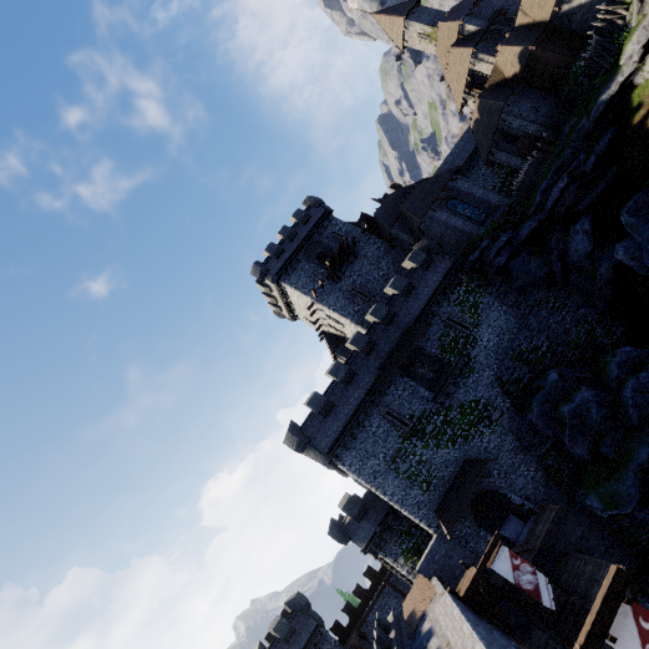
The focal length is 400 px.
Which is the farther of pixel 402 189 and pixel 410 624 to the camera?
pixel 402 189

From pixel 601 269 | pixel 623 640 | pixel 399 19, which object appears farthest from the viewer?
pixel 399 19

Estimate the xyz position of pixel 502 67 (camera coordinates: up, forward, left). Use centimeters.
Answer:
(2375, 3856, -1664)

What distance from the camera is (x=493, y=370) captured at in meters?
30.6

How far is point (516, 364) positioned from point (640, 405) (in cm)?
812

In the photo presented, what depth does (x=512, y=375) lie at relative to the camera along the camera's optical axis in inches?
1181

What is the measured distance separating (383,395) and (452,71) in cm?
3708

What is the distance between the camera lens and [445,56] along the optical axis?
154ft

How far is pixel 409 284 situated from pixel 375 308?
353cm

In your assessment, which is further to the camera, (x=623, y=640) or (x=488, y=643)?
(x=488, y=643)

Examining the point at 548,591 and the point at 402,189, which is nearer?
the point at 548,591

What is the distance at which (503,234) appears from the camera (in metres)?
33.3

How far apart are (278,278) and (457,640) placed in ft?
115

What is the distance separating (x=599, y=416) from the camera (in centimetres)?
2448

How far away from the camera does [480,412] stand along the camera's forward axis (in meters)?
29.5

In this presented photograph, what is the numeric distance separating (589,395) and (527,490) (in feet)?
25.3

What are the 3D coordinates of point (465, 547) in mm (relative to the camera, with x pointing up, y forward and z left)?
(-15081, 26102, -9545)

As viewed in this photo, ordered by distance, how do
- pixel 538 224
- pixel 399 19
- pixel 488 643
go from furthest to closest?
pixel 399 19 → pixel 538 224 → pixel 488 643

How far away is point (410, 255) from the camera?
3459 centimetres

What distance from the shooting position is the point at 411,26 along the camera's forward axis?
49.3 metres

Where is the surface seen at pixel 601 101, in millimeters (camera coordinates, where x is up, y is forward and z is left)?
(15501, 28860, -19387)

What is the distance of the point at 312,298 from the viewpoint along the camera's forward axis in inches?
1644

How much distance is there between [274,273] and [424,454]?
24100 mm
